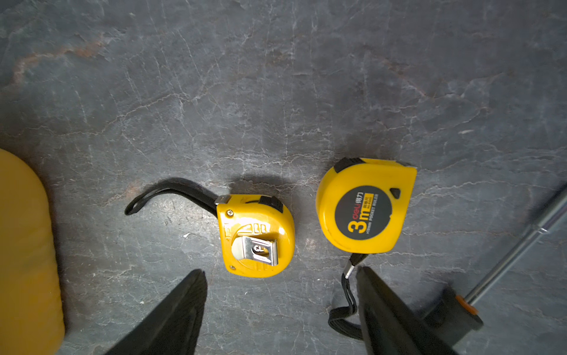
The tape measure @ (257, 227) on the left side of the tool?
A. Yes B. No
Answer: A. Yes
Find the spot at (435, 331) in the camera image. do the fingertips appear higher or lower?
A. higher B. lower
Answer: A. higher
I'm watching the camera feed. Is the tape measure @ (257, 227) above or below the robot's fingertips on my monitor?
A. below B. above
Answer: B. above
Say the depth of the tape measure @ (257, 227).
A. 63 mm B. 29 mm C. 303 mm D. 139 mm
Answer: D. 139 mm
